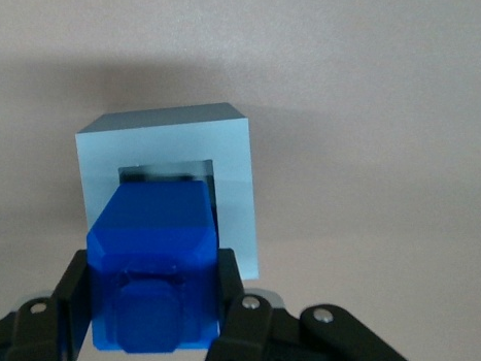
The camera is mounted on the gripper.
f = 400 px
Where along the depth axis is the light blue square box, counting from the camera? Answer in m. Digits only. 0.204
